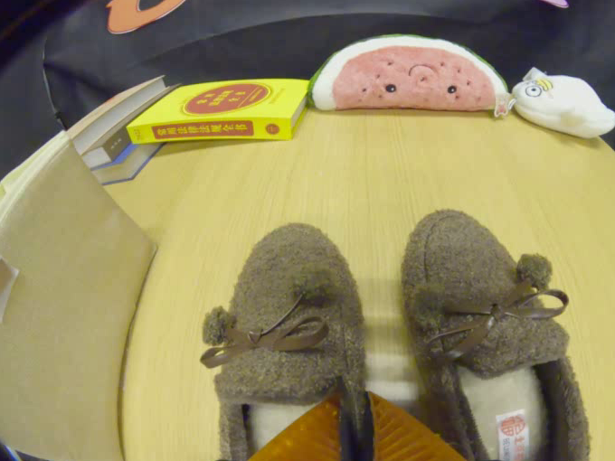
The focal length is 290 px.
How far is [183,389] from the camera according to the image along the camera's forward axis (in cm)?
17.8

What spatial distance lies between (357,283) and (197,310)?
0.138 meters

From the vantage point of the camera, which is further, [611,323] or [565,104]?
[565,104]

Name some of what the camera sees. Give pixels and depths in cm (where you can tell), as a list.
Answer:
- wooden table [366, 174]: 31.4 cm
- tan cardboard storage box [51, 319]
- yellow book [222, 110]: 38.3 cm
- white plush [562, 106]: 29.6 cm
- watermelon plush [409, 74]: 35.2 cm

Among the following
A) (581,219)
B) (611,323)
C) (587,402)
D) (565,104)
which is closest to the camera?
(587,402)

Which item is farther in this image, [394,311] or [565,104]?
[565,104]

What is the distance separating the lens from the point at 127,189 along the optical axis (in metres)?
0.387

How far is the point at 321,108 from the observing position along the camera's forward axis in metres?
0.430

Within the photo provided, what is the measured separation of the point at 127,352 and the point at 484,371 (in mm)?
282

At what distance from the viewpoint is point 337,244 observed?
25.0cm

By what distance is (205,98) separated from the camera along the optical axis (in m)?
0.421

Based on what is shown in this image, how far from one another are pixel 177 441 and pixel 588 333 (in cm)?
34.5

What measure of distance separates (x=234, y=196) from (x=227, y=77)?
21.62 inches

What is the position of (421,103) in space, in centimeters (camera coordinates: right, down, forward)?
(16.2, -23.6, 39.2)

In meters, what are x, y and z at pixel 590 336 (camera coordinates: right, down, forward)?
(0.223, 0.090, 0.133)

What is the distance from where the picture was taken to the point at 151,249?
0.896 ft

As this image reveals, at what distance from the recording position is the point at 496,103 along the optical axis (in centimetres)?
36.5

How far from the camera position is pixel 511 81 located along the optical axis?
0.540 metres
